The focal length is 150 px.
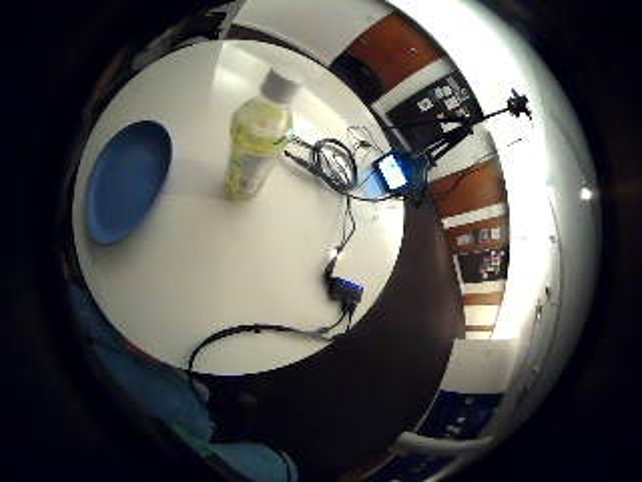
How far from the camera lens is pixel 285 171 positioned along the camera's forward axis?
0.30 meters

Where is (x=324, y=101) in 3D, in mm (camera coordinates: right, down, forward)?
(-7, -472, 436)

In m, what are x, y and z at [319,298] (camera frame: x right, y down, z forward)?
(-0.012, 0.130, 0.283)

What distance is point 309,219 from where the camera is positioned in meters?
0.31

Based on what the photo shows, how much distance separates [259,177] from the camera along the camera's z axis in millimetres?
175

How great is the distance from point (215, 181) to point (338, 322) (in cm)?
35.1

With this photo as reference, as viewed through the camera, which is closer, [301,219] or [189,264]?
[189,264]

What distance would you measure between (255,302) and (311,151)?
1.154ft

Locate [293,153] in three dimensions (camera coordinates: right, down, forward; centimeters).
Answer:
(-7.4, -18.1, 32.2)

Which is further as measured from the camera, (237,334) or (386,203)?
(386,203)

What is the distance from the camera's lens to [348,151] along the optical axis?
1.346ft

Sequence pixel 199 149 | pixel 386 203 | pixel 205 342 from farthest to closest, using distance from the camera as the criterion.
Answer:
pixel 386 203
pixel 199 149
pixel 205 342

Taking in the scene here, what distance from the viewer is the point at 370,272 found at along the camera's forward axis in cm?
38.4

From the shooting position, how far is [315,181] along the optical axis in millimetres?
340

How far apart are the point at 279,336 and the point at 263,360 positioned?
0.168 feet

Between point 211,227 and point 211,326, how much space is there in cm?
14.9

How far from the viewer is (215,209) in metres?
0.21

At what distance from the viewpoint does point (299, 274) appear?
0.890 feet

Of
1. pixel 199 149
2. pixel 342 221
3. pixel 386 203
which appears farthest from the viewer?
pixel 386 203

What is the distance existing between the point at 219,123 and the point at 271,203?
216 millimetres

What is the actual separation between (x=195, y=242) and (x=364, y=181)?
44.5cm

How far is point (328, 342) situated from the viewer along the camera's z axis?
25.6 centimetres

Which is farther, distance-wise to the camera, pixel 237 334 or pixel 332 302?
pixel 332 302
